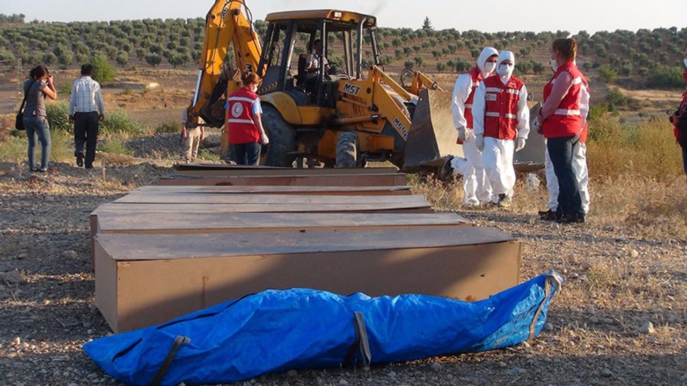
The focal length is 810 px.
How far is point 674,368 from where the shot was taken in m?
4.19

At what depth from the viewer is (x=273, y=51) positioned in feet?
41.5

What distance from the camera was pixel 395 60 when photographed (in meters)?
53.1

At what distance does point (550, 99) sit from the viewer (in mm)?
8242

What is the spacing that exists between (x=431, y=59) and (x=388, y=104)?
44.7 metres

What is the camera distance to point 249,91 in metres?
10.3

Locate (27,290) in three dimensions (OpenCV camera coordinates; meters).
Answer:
(-2.11, 0.65, 5.43)

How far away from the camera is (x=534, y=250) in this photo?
7.09 meters

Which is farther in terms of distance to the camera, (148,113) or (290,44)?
(148,113)

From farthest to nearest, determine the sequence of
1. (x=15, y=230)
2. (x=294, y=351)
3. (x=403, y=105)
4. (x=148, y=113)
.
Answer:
1. (x=148, y=113)
2. (x=403, y=105)
3. (x=15, y=230)
4. (x=294, y=351)

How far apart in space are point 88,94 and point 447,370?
10001 millimetres

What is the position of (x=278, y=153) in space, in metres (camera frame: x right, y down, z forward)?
(-0.94, -0.57, 11.72)

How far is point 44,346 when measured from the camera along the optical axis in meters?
4.25

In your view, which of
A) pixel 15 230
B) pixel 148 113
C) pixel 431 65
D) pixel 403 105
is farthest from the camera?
pixel 431 65

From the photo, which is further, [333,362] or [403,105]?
[403,105]

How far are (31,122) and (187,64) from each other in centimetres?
4141

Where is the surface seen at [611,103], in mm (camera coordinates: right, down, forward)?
(11821, -3964, 35906)

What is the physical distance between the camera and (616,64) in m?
53.0

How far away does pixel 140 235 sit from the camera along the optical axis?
195 inches

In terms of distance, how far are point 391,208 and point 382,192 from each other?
86 centimetres

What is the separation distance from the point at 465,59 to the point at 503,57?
4576 centimetres

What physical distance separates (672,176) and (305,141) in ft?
19.2

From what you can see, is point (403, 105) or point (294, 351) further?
point (403, 105)
